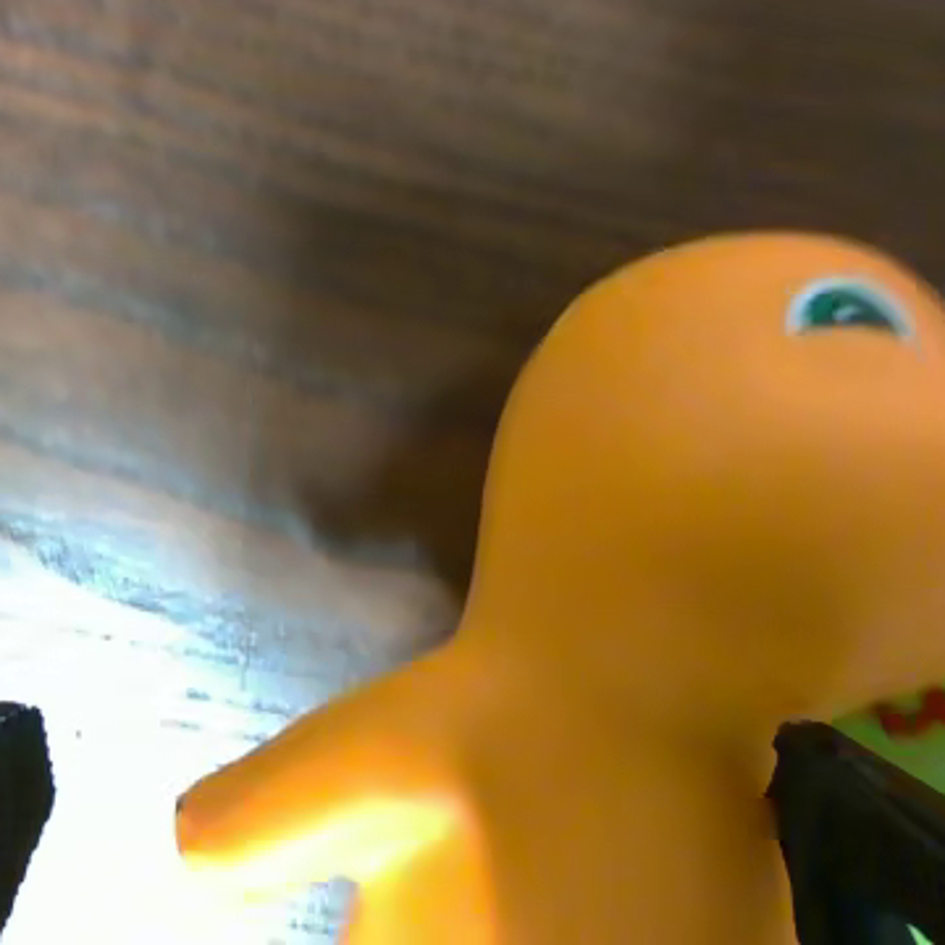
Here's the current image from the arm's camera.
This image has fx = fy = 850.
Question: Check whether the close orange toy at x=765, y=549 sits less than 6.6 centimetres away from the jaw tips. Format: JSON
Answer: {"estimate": true}

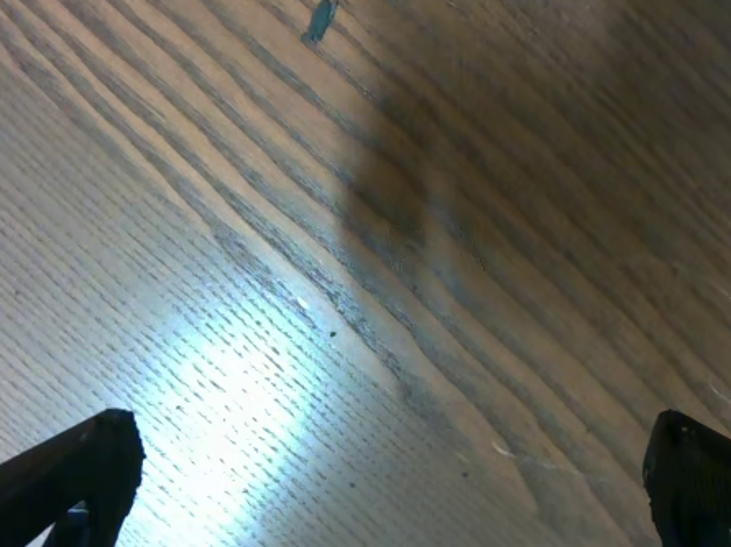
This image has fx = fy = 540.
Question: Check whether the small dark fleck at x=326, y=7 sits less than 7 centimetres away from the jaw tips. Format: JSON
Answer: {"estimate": false}

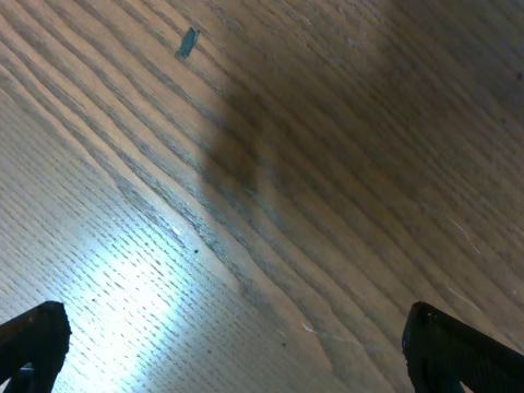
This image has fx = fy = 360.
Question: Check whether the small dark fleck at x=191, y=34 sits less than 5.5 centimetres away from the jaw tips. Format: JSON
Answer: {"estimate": false}

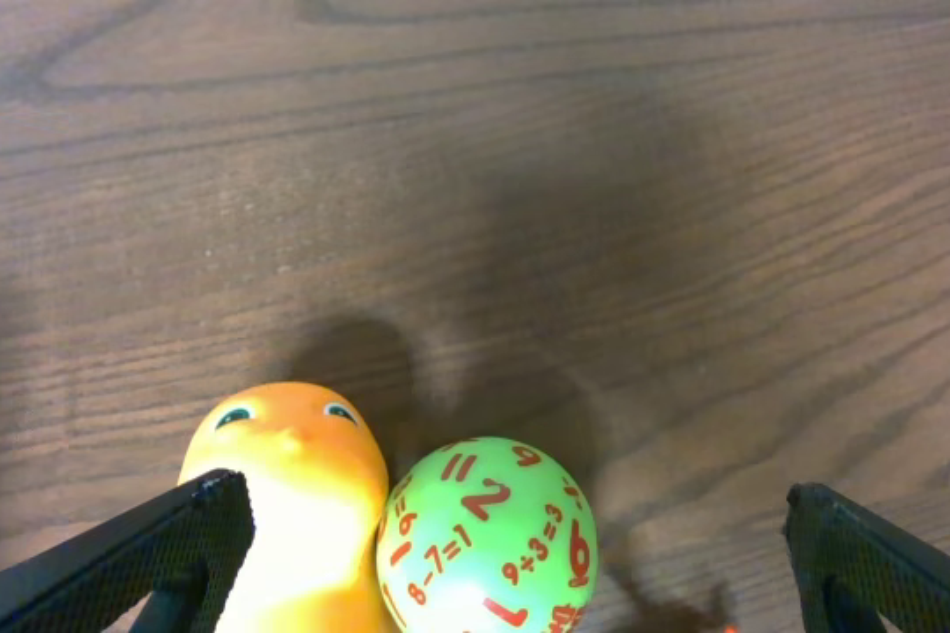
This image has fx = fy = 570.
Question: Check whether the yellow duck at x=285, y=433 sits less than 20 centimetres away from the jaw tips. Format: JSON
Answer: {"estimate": true}

